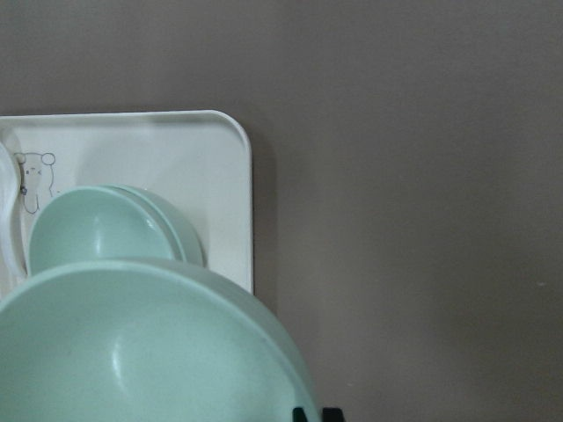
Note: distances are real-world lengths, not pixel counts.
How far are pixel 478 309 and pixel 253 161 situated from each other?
0.190 metres

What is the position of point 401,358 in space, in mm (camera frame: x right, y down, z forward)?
(86, 108, 295)

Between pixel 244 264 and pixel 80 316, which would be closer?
pixel 80 316

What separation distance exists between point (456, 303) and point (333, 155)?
13.2cm

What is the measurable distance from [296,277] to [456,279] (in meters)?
0.114

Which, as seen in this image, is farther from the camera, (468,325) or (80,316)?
(468,325)

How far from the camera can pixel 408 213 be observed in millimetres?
278

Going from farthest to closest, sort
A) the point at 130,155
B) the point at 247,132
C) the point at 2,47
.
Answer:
the point at 2,47 > the point at 130,155 > the point at 247,132

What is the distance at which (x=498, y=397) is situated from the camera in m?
0.274

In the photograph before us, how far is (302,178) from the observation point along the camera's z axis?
302mm

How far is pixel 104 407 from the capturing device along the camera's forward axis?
0.193 metres

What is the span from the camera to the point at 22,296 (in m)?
0.167

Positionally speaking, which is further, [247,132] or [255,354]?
[247,132]

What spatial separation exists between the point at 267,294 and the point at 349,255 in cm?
7.6

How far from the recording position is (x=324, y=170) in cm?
29.5

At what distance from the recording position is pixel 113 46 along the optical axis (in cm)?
34.5

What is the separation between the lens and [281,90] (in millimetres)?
298

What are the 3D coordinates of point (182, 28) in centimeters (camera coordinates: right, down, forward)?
(-7.9, -14.2, 31.9)

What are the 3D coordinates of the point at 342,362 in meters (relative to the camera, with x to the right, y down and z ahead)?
(0.046, 0.117, 0.312)

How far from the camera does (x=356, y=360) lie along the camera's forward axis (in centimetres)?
30.7

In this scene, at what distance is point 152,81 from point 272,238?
6.45 inches

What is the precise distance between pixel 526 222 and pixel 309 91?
16.6 centimetres

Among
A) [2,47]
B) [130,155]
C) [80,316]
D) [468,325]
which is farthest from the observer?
[2,47]
